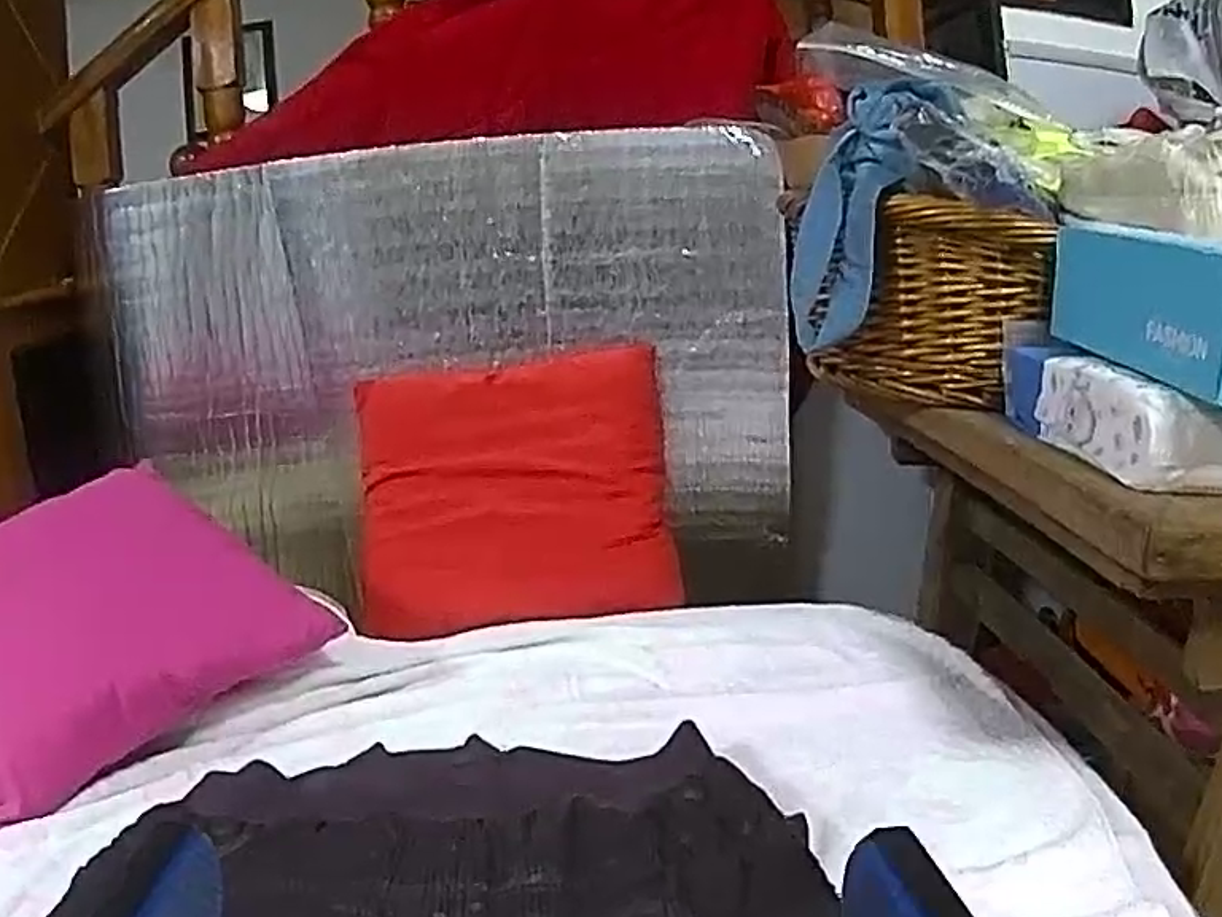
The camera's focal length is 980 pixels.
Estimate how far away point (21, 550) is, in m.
0.975
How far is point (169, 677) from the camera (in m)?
0.902
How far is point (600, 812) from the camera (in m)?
0.706
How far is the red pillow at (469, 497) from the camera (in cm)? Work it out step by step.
Real size ≈ 41.6 cm
Opposite edges: (361, 511), (664, 474)
Size in pixels = √((664 − 361)² + (511 − 474)²) = 305 px
Distance from the camera = focal length × real size ÷ size in pixels = 980 × 41.6 ÷ 305 = 133.7 cm
